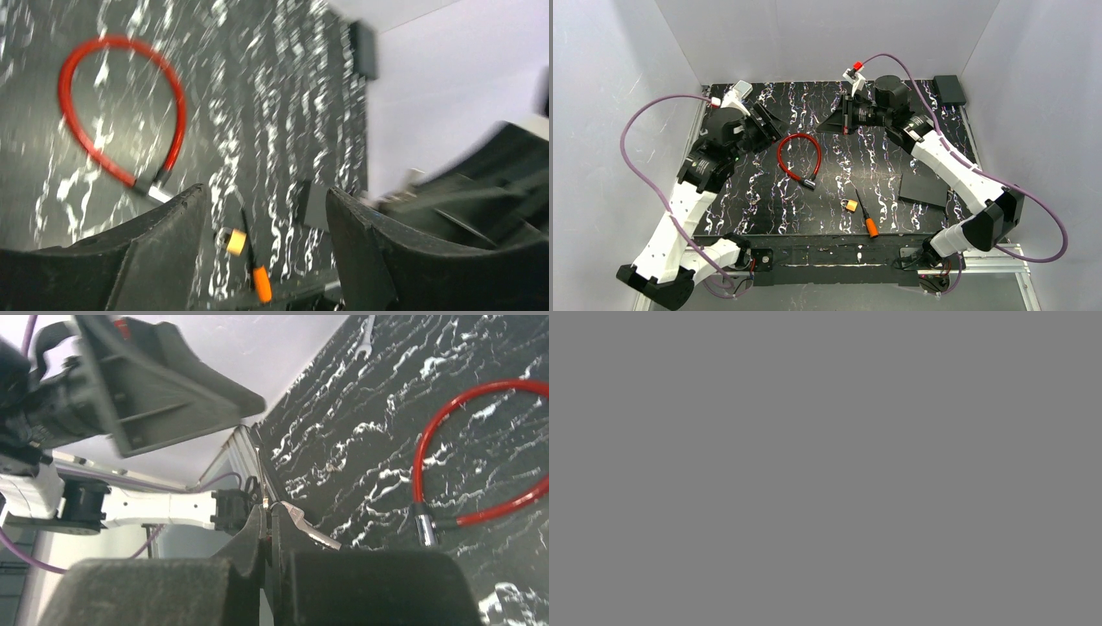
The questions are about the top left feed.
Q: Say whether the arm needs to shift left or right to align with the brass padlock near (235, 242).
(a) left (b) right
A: (a)
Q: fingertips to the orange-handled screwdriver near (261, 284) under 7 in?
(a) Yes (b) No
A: (b)
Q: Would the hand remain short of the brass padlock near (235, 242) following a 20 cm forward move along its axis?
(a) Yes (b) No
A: (b)
